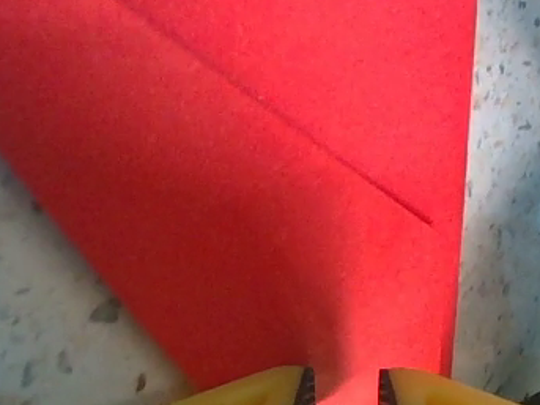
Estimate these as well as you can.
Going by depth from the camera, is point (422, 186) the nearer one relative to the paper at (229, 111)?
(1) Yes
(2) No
(2) No
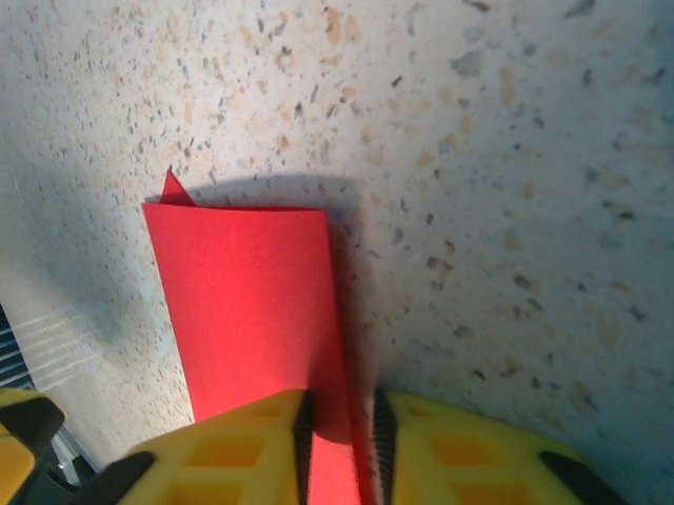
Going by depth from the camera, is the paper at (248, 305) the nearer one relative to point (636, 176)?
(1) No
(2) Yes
(1) No
